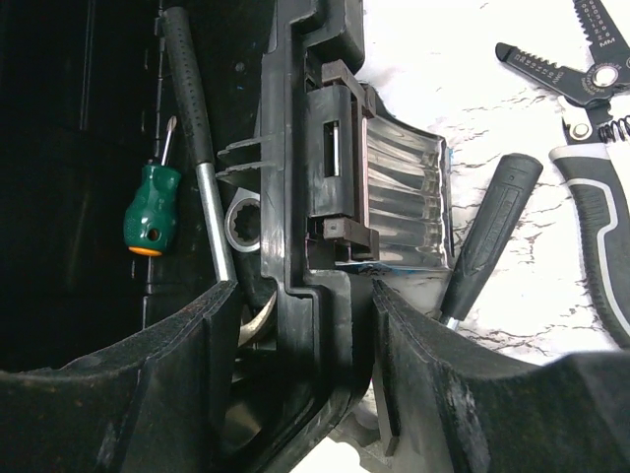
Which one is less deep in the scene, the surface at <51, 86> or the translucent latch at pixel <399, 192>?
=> That would be the translucent latch at pixel <399, 192>.
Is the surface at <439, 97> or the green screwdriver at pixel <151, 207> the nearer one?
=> The closer one is the surface at <439, 97>.
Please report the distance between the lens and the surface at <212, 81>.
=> It's 10.7 inches away.
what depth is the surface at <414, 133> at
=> I'd estimate 6.7 inches.
